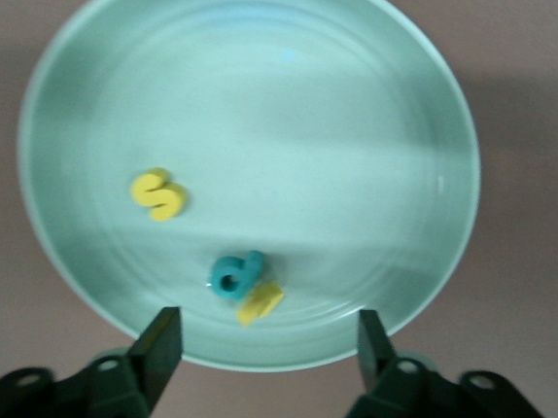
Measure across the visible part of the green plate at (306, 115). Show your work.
Real size ≈ 19.2 cm
Edges: (19, 162), (478, 162)
Apparent size = 478 - 19 = 459 px
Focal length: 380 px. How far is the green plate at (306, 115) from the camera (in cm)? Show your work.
Depth = focal length * real size / apparent size = 380 * 19.2 / 459 = 15.9 cm
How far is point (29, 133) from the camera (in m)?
0.15
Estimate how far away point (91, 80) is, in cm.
15.6
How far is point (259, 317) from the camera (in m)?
0.21
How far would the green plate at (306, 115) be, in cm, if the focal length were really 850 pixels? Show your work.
Depth = focal length * real size / apparent size = 850 * 19.2 / 459 = 35.6 cm
